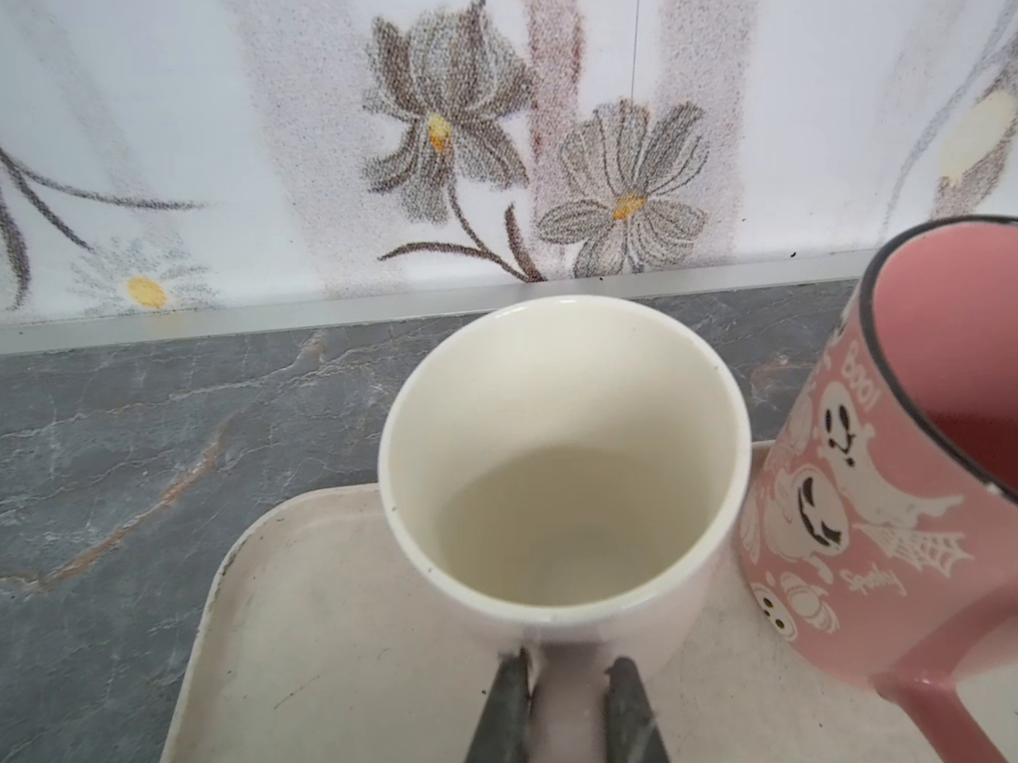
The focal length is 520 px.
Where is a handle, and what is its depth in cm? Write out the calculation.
Location: (565, 746)
Edge pixels: (528, 751), (605, 751)
Size in the image = 605 - 528 = 77 px
Physical size ≈ 1.1 cm
Distance from the camera = focal length × physical size / size in the image = 520 × 1.1 / 77 = 7.4 cm
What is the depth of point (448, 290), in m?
0.32
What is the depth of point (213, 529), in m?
0.21
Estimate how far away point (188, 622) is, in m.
0.19
